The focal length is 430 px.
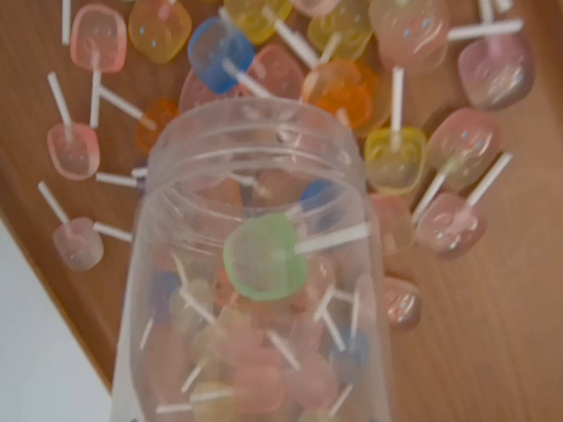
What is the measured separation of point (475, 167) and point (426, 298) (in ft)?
0.171

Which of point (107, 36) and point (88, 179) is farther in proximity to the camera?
point (88, 179)

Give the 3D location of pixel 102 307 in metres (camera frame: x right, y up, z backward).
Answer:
(-0.086, -0.043, -0.202)

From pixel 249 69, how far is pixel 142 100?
0.154 ft

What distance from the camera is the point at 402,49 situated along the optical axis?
0.142m

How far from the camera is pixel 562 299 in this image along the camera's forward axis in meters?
0.167

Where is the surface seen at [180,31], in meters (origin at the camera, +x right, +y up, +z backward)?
(-0.037, 0.062, -0.155)

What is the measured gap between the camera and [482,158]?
6.09 inches

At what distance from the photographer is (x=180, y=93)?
164 mm

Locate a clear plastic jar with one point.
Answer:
(256, 297)

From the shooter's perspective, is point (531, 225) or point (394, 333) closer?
point (531, 225)

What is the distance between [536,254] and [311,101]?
9.7 centimetres

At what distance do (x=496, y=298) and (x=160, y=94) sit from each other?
5.86 inches

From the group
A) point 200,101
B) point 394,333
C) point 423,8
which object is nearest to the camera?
point 423,8

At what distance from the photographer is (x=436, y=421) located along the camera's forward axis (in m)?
0.193

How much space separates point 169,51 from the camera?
159mm

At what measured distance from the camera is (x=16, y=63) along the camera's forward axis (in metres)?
0.171

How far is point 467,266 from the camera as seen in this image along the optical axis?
170 mm

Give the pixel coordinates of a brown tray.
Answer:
(543, 365)
